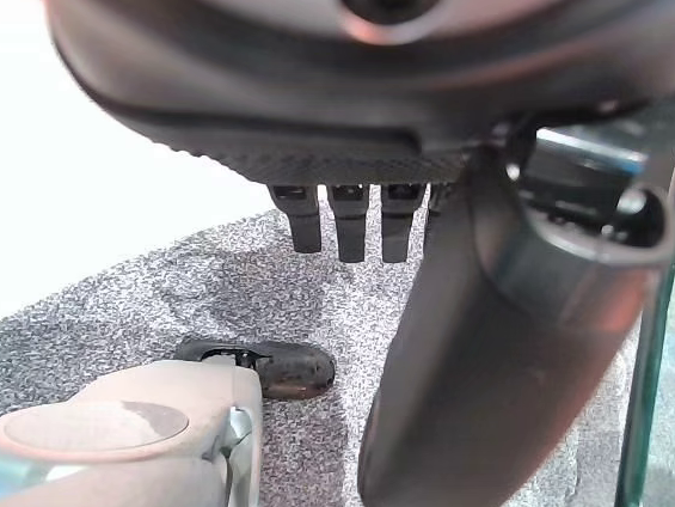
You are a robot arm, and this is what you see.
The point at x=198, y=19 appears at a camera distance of 5.5cm.
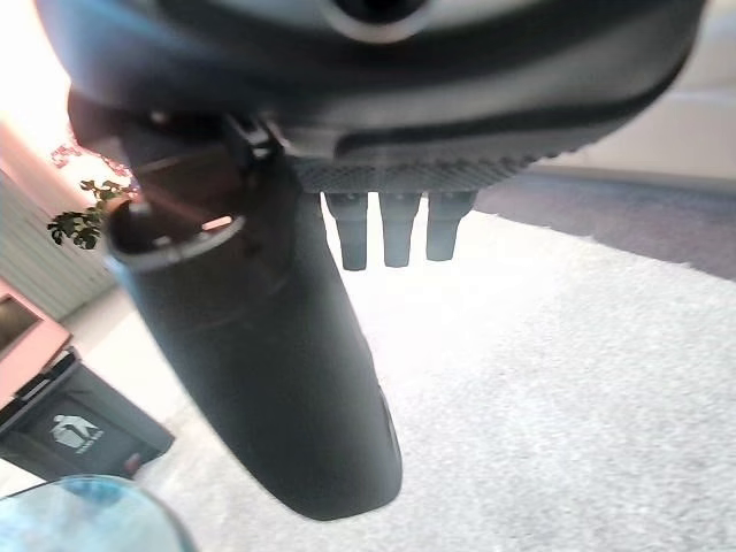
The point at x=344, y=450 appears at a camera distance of 6.7cm.
